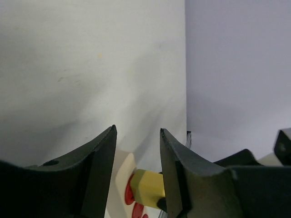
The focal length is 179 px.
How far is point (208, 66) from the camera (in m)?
0.697
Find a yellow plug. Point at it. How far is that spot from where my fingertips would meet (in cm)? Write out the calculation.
Where the fingertips would meet: at (137, 131), depth ≈ 14.9 cm
Yellow plug: at (148, 186), depth ≈ 20.8 cm
Forward = object depth - fingertip depth = 20.8 - 14.9 = 5.9 cm
Right of the fingertips ≈ 1.0 cm
Down from the fingertips ≈ 7.2 cm
Straight-line distance = √(forward² + right² + down²) = √(5.9² + 1.0² + 7.2²) = 9.4 cm
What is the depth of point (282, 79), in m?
0.617
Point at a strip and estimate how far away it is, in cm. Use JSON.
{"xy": [122, 169], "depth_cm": 20.2}
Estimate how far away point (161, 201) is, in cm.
20.0
